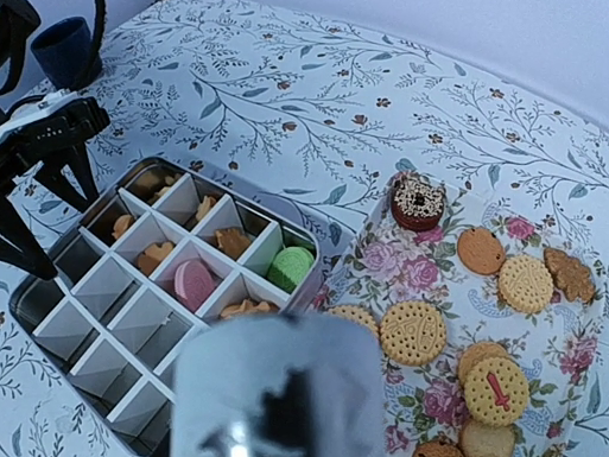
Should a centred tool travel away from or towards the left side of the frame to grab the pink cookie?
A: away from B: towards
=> B
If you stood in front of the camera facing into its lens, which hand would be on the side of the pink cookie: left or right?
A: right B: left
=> A
